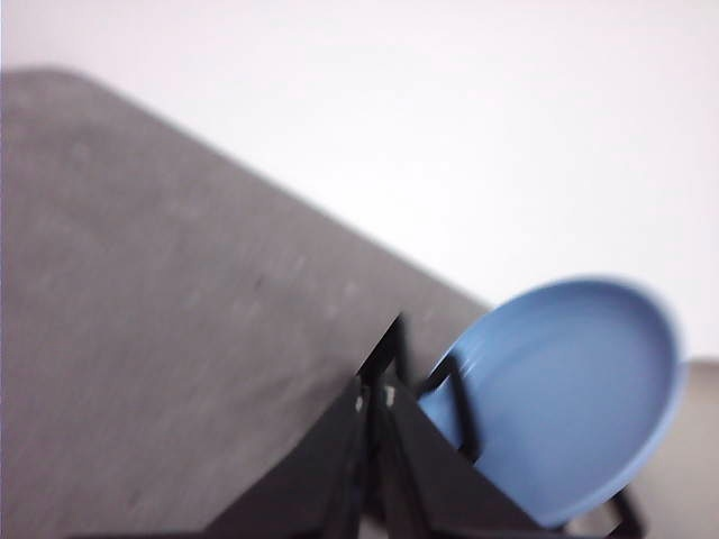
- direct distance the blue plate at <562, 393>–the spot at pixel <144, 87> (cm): 65.3
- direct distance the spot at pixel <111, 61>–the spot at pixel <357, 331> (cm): 51.9
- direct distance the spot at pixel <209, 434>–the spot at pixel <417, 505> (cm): 25.6
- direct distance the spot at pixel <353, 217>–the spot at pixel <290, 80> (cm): 20.1
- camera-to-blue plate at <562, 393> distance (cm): 35.1
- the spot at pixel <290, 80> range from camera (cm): 66.9
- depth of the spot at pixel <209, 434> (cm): 30.1
